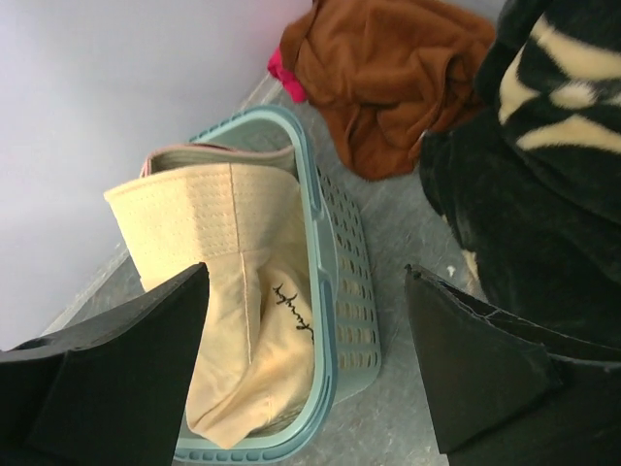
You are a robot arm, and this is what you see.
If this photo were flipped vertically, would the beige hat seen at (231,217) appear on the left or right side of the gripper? left
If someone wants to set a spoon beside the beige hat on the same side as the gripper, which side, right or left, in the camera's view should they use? right
